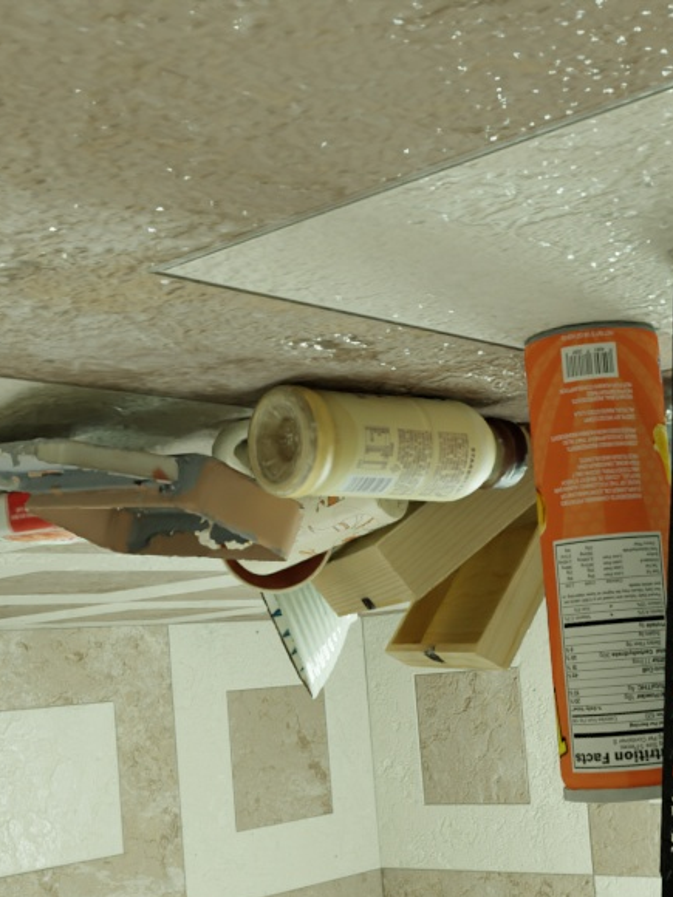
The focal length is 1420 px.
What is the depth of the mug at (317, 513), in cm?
83.7
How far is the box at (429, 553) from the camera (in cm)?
98.9
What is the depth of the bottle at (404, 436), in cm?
75.5
